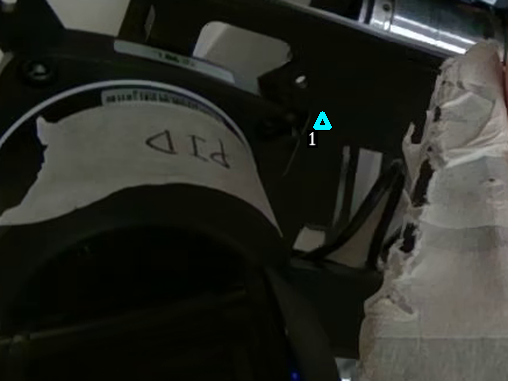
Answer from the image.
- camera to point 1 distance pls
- Approximately 30.0 cm.
